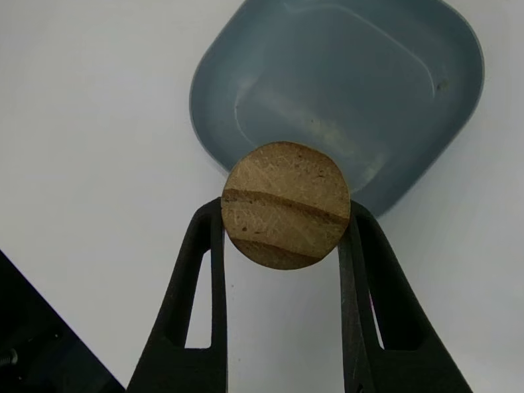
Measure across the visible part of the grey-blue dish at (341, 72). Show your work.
Physical size ~ 14.1 cm
Edges: (211, 45), (465, 122)
Apparent size = sqrt((465 - 211)**2 + (122 - 45)**2) = 265 px
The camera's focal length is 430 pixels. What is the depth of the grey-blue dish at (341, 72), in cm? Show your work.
Depth = focal length * physical size / apparent size = 430 * 14.1 / 265 = 22.9 cm
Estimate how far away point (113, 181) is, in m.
0.28
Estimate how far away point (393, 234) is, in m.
0.24
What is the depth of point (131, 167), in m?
0.28
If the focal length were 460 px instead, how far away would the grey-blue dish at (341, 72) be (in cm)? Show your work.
Depth = focal length * physical size / apparent size = 460 * 14.1 / 265 = 24.5 cm
